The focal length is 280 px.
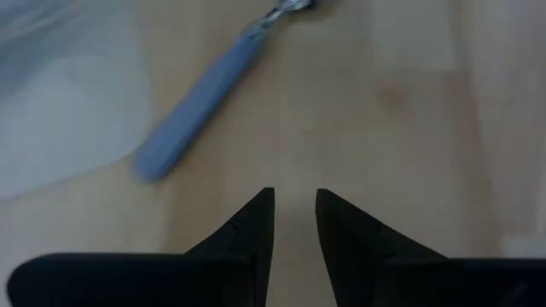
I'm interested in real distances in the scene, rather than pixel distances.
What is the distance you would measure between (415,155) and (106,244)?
0.140m

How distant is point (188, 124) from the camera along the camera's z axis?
0.126 m

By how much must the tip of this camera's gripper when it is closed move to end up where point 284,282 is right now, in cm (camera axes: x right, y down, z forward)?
(-0.6, 3.2, 0.0)

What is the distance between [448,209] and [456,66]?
0.232 feet

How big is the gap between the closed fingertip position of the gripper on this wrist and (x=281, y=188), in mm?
15

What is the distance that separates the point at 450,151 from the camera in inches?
4.82

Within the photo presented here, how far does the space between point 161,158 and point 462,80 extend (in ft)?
0.480

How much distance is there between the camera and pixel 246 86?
13.6 cm

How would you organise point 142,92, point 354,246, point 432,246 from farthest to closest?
1. point 142,92
2. point 432,246
3. point 354,246

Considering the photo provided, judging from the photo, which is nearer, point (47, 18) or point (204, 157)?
point (204, 157)

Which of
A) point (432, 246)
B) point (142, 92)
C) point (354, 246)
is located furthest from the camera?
point (142, 92)

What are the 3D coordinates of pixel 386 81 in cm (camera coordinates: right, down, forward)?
(5.4, -3.6, 13.4)

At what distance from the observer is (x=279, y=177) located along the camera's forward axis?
122 millimetres

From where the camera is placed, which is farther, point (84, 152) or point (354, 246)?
point (84, 152)

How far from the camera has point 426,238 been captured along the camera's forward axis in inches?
4.43

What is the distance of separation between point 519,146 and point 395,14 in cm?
8.7

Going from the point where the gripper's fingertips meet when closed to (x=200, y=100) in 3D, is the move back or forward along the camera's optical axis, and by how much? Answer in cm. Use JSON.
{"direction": "forward", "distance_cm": 1.9}

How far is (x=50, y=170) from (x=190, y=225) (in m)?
0.073

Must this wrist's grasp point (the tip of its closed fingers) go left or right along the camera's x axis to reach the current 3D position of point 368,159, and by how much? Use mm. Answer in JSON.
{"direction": "right", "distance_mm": 31}

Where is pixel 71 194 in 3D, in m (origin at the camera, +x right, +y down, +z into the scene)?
(-0.092, 0.017, 0.124)

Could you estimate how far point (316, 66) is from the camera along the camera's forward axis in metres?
0.138

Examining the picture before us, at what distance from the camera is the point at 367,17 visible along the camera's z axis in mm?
145

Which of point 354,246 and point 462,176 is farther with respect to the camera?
point 462,176

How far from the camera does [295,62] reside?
139 millimetres

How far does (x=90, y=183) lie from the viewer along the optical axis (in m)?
0.125

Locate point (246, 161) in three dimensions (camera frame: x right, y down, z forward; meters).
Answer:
(-0.013, 0.003, 0.125)
